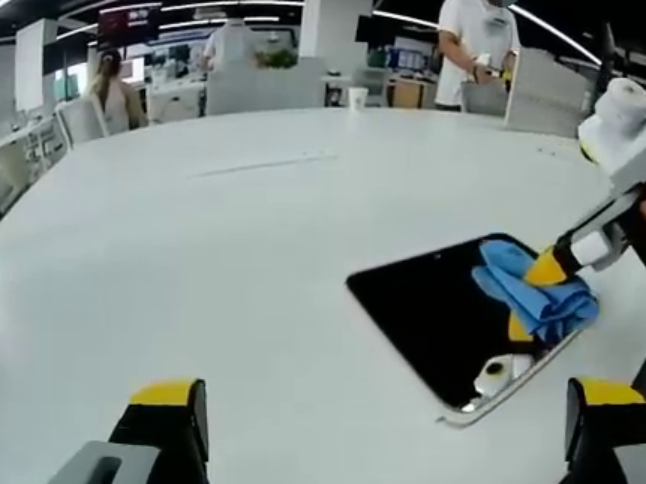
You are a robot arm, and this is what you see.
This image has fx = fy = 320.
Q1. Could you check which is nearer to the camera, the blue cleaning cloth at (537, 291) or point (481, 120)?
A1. blue cleaning cloth at (537, 291)

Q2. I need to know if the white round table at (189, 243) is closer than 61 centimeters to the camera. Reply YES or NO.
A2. YES

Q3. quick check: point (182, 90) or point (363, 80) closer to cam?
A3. point (182, 90)

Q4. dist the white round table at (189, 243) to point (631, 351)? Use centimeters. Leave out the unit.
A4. 49.8

